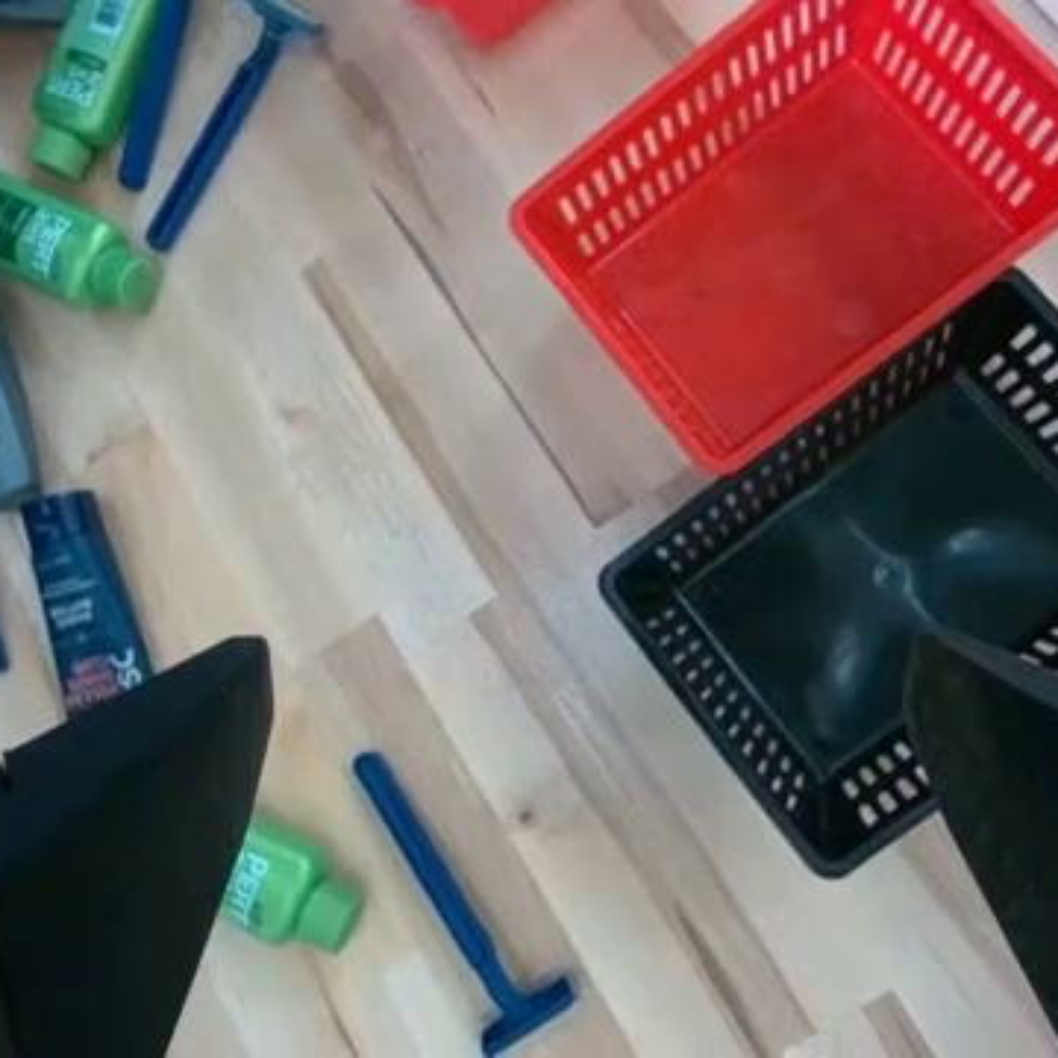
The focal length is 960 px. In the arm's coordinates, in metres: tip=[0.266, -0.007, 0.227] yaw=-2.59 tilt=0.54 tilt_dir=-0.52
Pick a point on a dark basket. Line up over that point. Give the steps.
Dark basket: at (924, 592)
Going straight down, the gripper lands at: (738, 649)
Error right in the picture ≈ 0.061 m
Error up in the picture ≈ 0.019 m
Picture right, in the arm's axes = (cos(yaw), sin(yaw)) = (cos(-2.59), sin(-2.59)) = (-0.852, -0.524)
Picture up, in the arm's axes = (-sin(yaw), cos(yaw)) = (0.524, -0.852)
Move = error right × picture right + error up × picture up = 0.061 × (-0.852, -0.524) + 0.019 × (0.524, -0.852) = (-0.042, -0.048) m
Target = tip + move = (0.266, -0.007) + (-0.042, -0.048) = (0.224, -0.055) m
Length of the move = √((-0.042)² + (-0.048)²) = 0.064 m
Already lined up (within 0.02 m)? 0.064 ≥ 0.02, so no
